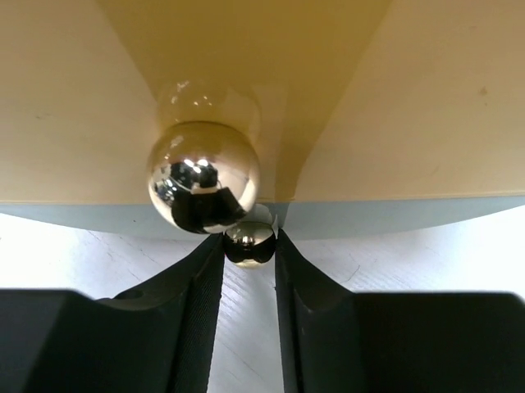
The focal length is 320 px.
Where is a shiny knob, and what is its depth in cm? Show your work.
Position in the image: (250, 241)
Edge pixels: (249, 222), (249, 267)
Span in the image = 267 - 222 = 45 px
True span: about 1.9 cm
Distance = focal length * true span / span in the image = 320 * 1.9 / 45 = 13.5 cm
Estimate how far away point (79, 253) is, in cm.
20.4
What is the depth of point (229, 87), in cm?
7.2
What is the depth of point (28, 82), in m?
0.073
